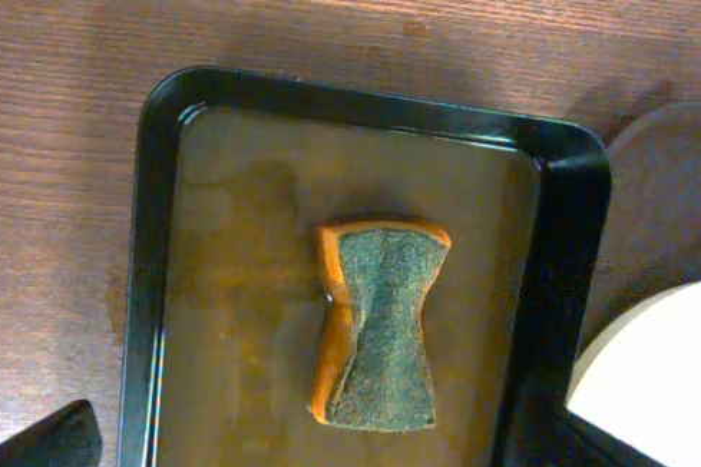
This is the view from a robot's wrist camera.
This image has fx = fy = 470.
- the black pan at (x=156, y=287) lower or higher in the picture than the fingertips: higher
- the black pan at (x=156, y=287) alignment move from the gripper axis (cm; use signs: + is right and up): [-7.1, -3.3]
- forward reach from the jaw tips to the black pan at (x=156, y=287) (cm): 11.3
